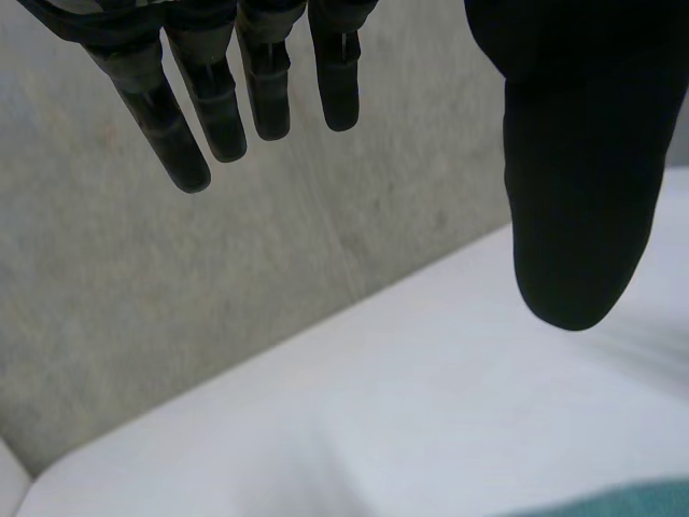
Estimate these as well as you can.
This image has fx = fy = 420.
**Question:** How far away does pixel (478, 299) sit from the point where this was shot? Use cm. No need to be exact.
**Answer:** About 62 centimeters

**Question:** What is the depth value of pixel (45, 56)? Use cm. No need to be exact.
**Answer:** About 55 centimeters

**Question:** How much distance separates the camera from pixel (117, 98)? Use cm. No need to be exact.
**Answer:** About 59 centimeters

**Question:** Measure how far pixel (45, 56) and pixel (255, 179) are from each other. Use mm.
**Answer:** About 312 millimeters

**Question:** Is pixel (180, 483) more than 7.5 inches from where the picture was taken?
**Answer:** Yes

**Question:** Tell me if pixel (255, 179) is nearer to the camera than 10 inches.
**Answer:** No

